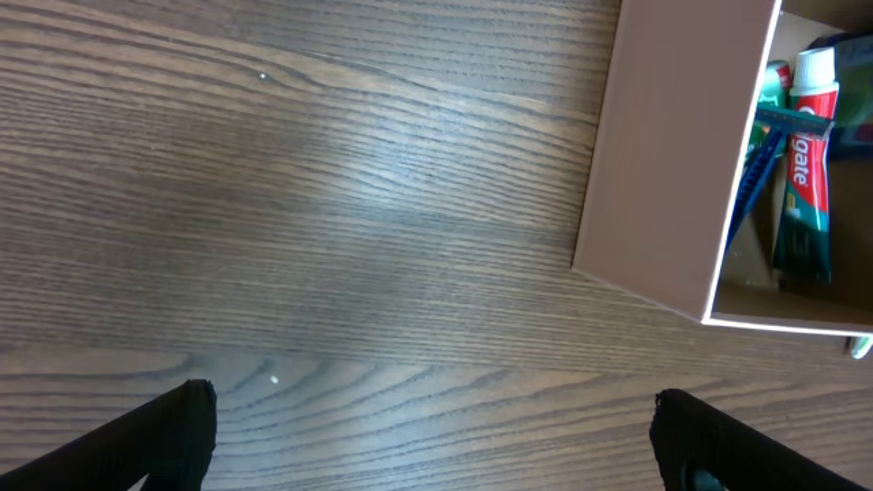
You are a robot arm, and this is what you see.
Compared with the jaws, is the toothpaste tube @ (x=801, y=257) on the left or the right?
right
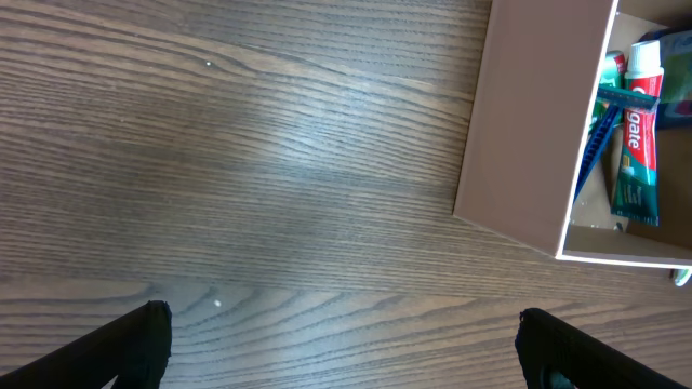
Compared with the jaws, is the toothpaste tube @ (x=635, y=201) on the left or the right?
right
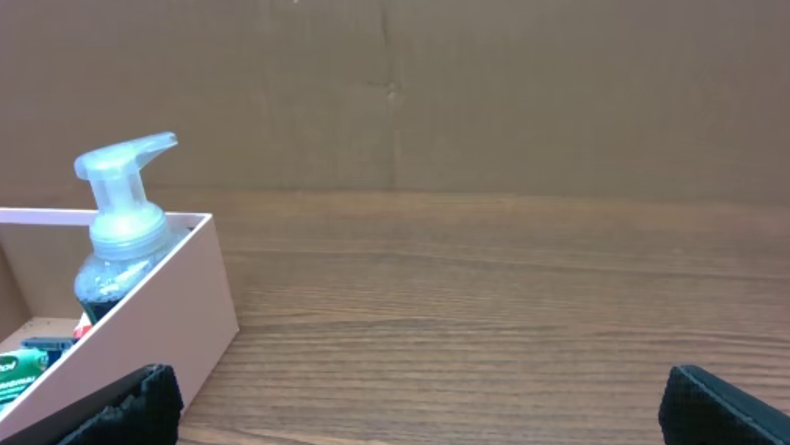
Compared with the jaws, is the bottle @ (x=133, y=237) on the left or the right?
left
